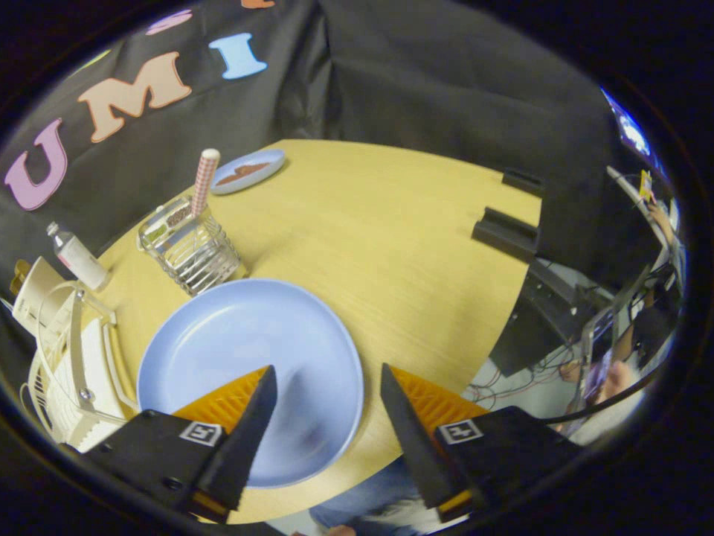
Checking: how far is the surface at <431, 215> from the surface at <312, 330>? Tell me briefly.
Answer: Just about 21.4 cm.
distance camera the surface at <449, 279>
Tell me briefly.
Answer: The camera is 22.0 cm from the surface at <449, 279>.
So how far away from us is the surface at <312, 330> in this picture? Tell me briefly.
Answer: Somewhere near 19.3 cm.
